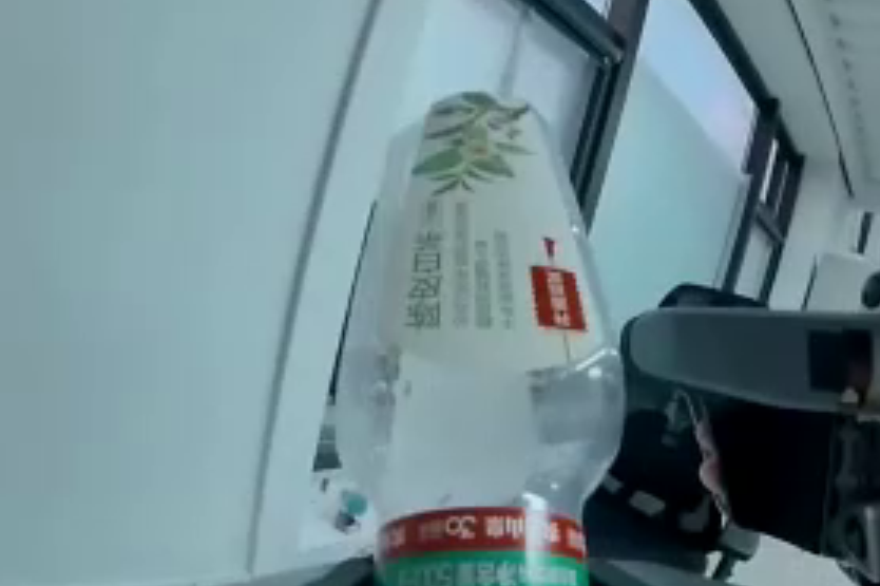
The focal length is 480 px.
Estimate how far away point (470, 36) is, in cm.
115.4
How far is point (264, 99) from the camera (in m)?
0.64
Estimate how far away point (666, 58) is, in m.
1.77
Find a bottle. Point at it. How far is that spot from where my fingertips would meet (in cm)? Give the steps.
Where the fingertips would meet: at (506, 555), depth ≈ 11.0 cm
Bottle: at (479, 400), depth ≈ 8.8 cm
Forward = object depth − fingertip depth = 8.8 − 11.0 = -2.2 cm
Right of the fingertips ≈ -0.7 cm
Down from the fingertips ≈ -4.1 cm
Distance = √(forward² + right² + down²) = √((-2.2)² + (-0.7)² + (-4.1)²) = 4.7 cm
